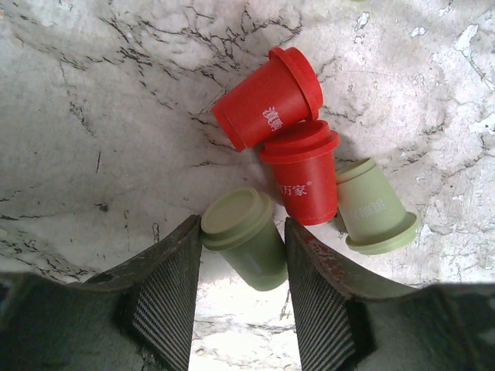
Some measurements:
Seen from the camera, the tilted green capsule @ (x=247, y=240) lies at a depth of 12.5cm.
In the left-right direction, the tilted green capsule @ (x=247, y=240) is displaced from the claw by 0.7cm right.
